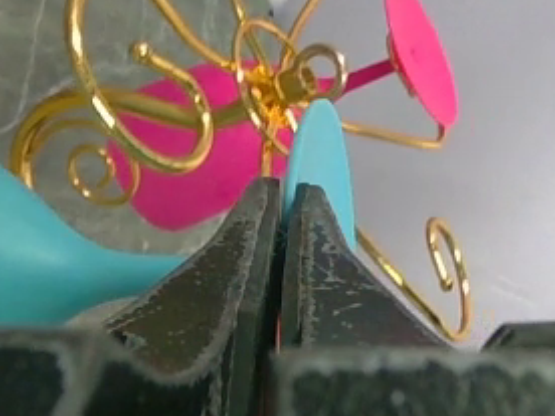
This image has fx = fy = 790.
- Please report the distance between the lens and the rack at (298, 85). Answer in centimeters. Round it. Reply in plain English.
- From the viewpoint of this photo, the rack at (298, 85) is 28 centimeters away.
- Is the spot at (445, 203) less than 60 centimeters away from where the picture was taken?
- nope
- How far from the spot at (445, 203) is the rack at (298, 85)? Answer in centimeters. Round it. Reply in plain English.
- Measured point to point, the rack at (298, 85) and the spot at (445, 203) are 65 centimeters apart.
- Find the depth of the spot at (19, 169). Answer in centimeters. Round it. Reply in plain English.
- Looking through the camera, the spot at (19, 169) is about 34 centimeters away.
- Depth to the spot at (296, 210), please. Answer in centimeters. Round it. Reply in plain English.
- The z-distance from the camera to the spot at (296, 210) is 12 centimeters.
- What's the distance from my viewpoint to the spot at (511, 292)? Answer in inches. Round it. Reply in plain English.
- The range from the camera to the spot at (511, 292) is 33 inches.
